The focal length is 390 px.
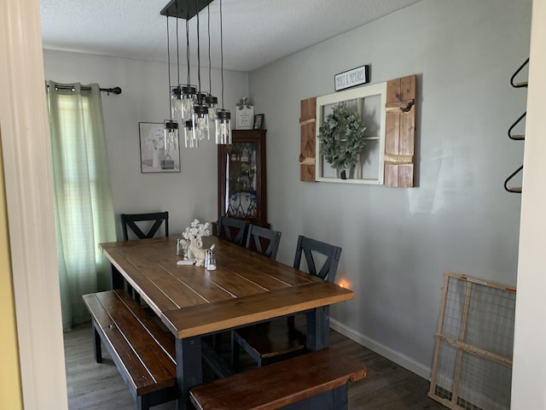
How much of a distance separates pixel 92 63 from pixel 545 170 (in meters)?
3.86

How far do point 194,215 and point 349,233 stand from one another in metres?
1.91

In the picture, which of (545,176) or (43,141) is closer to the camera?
(43,141)

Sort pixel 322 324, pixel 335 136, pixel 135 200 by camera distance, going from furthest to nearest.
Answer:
pixel 135 200, pixel 335 136, pixel 322 324

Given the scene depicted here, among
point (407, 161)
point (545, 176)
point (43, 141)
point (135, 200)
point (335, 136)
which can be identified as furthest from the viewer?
point (135, 200)

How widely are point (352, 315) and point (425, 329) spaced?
76cm

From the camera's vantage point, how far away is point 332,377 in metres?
1.89

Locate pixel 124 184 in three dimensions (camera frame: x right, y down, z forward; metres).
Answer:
(-1.53, -0.21, 4.07)

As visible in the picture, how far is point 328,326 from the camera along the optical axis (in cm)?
225

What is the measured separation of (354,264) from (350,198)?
558 millimetres

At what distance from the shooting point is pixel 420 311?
2781 millimetres

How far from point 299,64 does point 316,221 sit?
5.02ft

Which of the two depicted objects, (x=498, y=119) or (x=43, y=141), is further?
(x=498, y=119)

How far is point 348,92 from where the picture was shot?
3.23 metres

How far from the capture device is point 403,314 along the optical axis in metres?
2.92

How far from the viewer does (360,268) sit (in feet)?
10.8

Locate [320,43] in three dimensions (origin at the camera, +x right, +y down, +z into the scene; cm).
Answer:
(42, -145, 353)

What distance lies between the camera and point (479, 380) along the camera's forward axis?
93.7 inches

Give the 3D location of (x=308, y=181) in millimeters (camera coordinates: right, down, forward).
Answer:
(337, -223, 3758)

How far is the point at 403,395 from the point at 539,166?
181cm

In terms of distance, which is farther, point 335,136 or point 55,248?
point 335,136

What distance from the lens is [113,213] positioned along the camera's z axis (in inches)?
152

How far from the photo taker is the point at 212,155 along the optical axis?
14.9 feet
